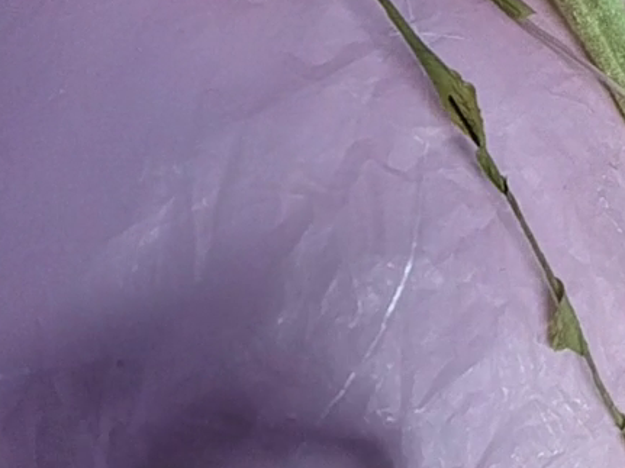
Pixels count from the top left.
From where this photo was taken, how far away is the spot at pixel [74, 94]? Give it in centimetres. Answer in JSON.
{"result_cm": 8.8}
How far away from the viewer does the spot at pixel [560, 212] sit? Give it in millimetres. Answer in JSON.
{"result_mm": 112}
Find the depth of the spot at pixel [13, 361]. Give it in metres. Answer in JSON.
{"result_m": 0.079}
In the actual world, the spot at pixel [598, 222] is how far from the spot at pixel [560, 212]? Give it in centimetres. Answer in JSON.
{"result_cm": 1.4}
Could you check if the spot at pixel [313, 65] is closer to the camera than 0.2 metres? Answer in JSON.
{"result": true}
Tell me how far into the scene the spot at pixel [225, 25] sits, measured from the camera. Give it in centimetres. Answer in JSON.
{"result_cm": 9.9}
